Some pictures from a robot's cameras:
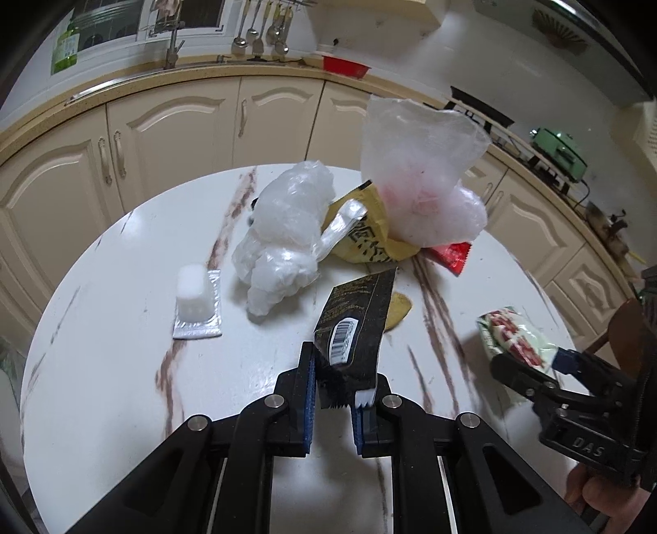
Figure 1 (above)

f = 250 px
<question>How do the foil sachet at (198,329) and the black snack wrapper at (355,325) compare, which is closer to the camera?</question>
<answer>The black snack wrapper is in front.</answer>
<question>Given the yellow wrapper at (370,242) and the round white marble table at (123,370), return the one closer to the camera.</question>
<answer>The round white marble table, by the look of it.</answer>
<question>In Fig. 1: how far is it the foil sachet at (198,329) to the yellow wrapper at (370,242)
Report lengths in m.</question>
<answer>Best guess: 0.13 metres.</answer>
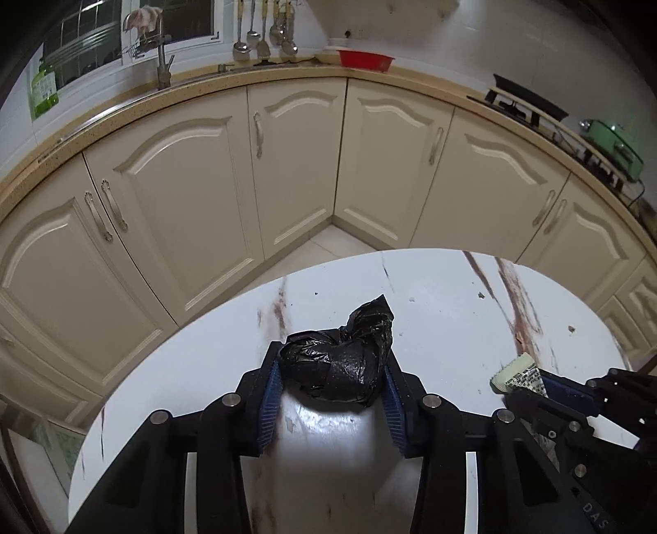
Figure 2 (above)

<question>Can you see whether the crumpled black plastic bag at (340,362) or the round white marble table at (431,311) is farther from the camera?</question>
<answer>The round white marble table is farther.</answer>
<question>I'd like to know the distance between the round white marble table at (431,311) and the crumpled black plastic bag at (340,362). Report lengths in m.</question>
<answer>Somewhere around 0.06 metres.</answer>
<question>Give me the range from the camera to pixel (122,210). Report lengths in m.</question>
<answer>Around 0.44 metres.</answer>
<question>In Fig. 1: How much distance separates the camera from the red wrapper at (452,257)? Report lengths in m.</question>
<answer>The red wrapper at (452,257) sits about 0.24 metres away.</answer>
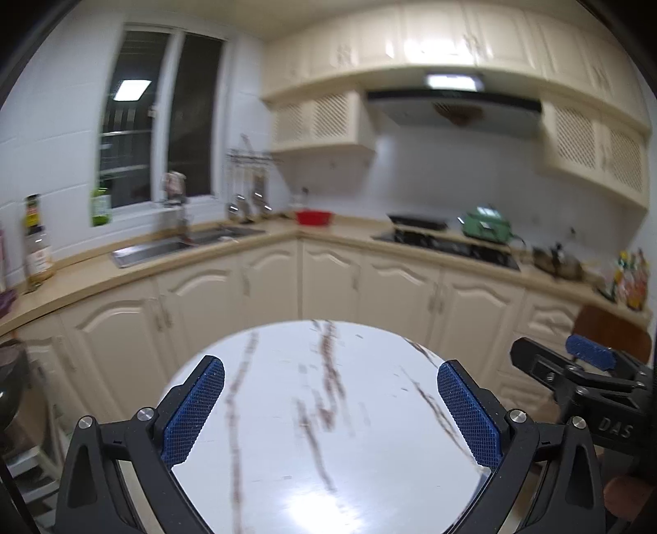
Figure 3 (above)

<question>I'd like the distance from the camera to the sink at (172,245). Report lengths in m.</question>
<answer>Close to 1.07 metres.</answer>
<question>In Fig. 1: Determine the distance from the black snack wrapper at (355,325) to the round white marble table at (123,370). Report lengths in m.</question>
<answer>Looks like 0.14 metres.</answer>
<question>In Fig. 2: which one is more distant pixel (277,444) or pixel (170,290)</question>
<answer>Pixel (170,290) sits farther back.</answer>
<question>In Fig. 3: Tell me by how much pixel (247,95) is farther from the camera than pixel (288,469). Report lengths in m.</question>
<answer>That's about 1.24 metres.</answer>
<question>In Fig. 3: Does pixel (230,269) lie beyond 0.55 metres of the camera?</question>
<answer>yes</answer>
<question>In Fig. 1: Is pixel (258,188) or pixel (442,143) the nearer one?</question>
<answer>It's pixel (442,143).</answer>
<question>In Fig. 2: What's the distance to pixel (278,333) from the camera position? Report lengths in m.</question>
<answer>That's 0.12 metres.</answer>
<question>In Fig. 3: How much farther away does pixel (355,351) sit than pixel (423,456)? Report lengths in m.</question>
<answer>Roughly 0.24 metres farther from the camera.</answer>
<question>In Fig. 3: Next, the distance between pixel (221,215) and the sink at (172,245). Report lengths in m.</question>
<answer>roughly 0.67 metres</answer>
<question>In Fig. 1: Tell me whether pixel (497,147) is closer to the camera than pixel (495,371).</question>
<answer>no</answer>
